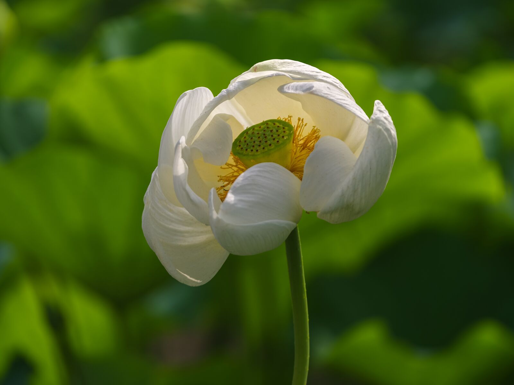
Seen from the camera, the outer petal at (365,171) lies at a depth of 494 millimeters.
The depth at the flower center at (270,149) is 540 millimeters.
The white lotus flower lies at roughly 509 millimeters from the camera.
From the look of it, the green seed pod is 543 millimeters from the camera.
The distance between the camera and the point at (218,126) comes out to 555 millimeters.
